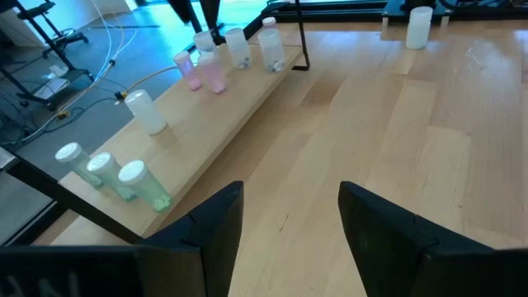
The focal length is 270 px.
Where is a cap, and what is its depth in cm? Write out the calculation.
Pixel: (101, 162)
Endpoints: (90, 171), (111, 155)
Apparent span = √((111 − 90)² + (171 − 155)²) = 26 px
Real span ≈ 2.6 cm
Distance from the camera = focal length × real span / apparent span = 270 × 2.6 / 26 = 27.0 cm
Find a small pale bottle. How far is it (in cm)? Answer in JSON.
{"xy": [70, 155], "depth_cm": 31.1}
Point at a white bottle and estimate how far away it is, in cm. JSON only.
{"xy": [421, 16], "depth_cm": 43.3}
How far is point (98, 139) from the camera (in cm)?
214.2
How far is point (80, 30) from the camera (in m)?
3.931
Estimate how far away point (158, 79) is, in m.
2.645
